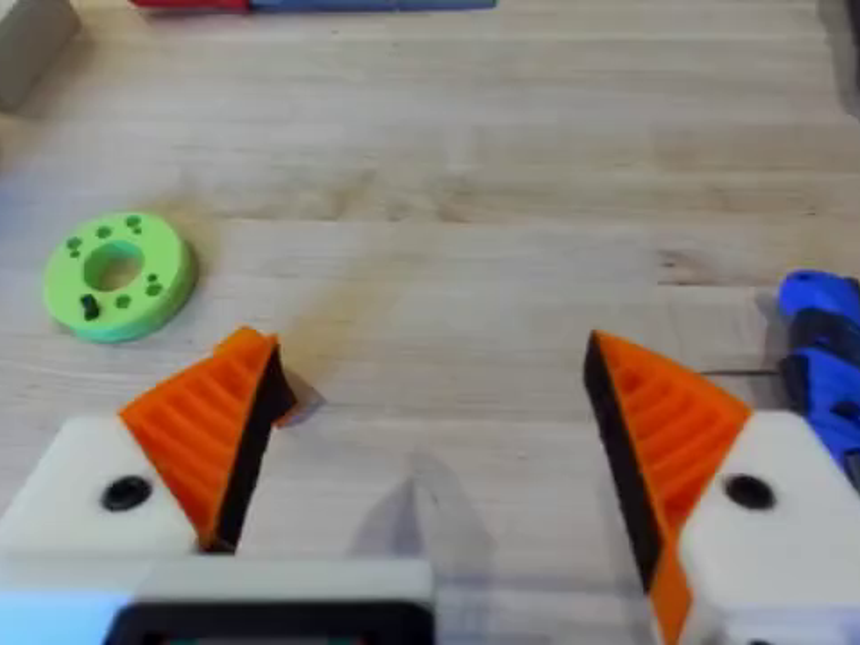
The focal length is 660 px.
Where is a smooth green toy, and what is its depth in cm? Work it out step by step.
Pixel: (113, 314)
Opposite edges: (70, 326), (169, 227)
Span in the image = sqrt((169 - 70)^2 + (326 - 227)^2) = 140 px
Real span: about 8.4 cm
Depth = focal length * real span / span in the image = 660 * 8.4 / 140 = 39.6 cm
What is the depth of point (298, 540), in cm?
34.4
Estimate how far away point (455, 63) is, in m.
0.52
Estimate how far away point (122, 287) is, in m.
0.42
